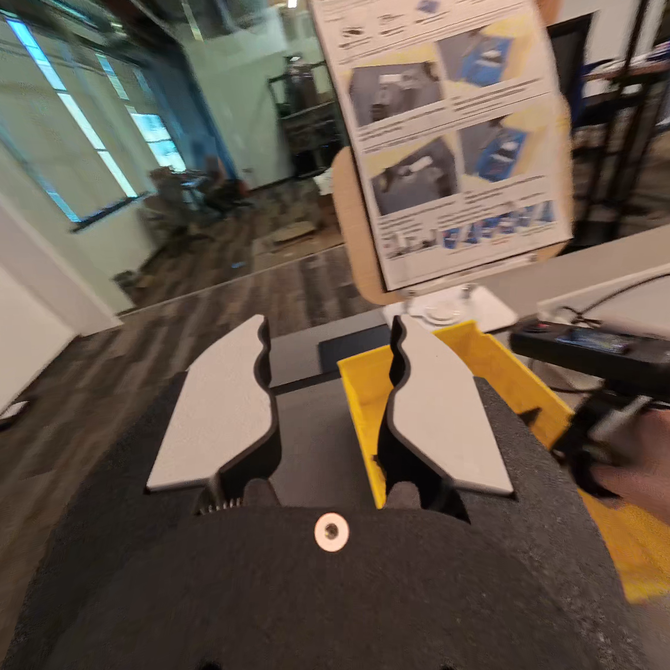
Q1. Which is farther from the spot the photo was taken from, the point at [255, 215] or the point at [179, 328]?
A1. The point at [255, 215] is further.

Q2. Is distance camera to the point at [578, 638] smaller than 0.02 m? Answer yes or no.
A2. no

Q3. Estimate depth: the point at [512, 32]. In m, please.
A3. It's about 0.375 m away.

